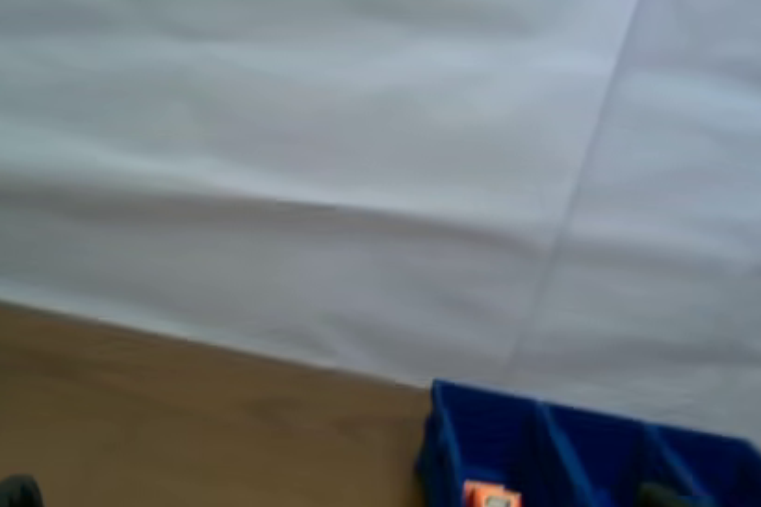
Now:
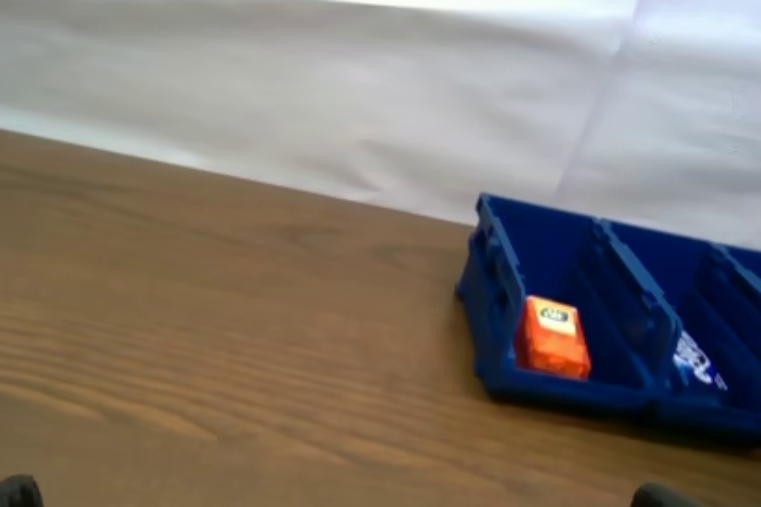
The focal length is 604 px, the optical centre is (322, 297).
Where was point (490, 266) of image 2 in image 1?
[440, 458]
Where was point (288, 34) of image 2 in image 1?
[264, 227]
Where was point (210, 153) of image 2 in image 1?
[193, 324]
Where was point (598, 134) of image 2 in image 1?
[541, 314]
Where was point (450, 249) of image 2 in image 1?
[409, 418]
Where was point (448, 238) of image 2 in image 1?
[407, 407]
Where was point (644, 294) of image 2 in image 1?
[576, 488]
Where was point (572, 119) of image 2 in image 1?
[517, 302]
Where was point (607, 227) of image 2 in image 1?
[548, 412]
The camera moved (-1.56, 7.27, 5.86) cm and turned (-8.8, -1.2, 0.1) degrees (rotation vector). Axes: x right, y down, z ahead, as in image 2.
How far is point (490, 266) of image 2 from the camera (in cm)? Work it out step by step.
Same point in image 1: (440, 458)
Lens distortion: small
Without the rotation = (440, 458) rotated by (8.8, 1.2, -0.1) degrees = (450, 362)
Shift in y = 362 − 266 = 96 px
Pixels from centre = 362 − 297 = 65 px
Depth = (focal length × move down − pixels from centre × move ahead) ÷ shift = (604 × 7.27 − 65 × 5.86) ÷ 96 = (4391.08 − 380.9) ÷ 96 = 4010.18 ÷ 96 = 41.8 cm
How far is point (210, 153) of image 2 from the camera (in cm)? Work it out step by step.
Same point in image 1: (193, 324)
Lens distortion: small
Without the rotation = (193, 324) rotated by (8.8, 1.2, -0.1) degrees = (206, 231)
Shift in y = 231 − 153 = 78 px
Pixels from centre = 231 − 297 = -66 px
Depth = (focal length × move down − pixels from centre × move ahead) ÷ shift = (604 × 7.27 − (-66) × 5.86) ÷ 78 = (4391.08 − (-386.76)) ÷ 78 = 4777.84 ÷ 78 = 61.3 cm
